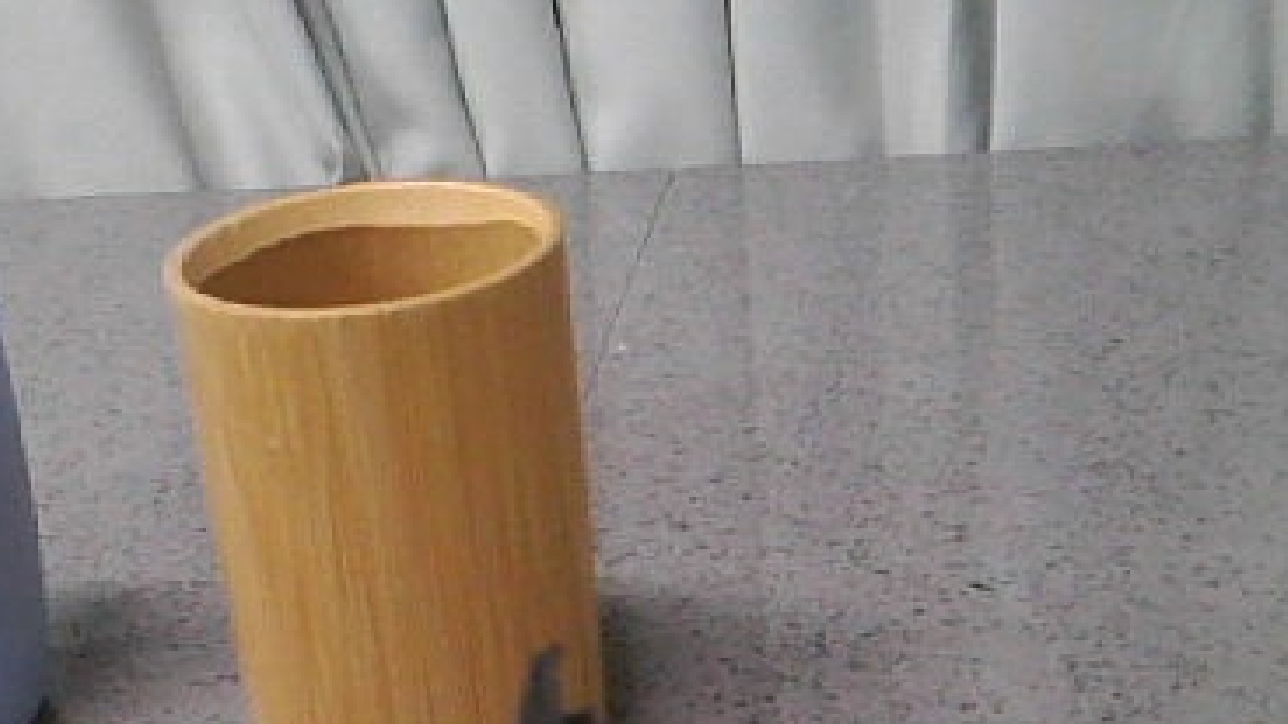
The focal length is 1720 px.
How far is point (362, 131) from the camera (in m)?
0.820
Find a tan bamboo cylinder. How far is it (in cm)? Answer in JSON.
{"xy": [383, 362], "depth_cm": 31.8}
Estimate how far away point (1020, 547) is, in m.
0.458
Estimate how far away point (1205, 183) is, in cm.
68.9
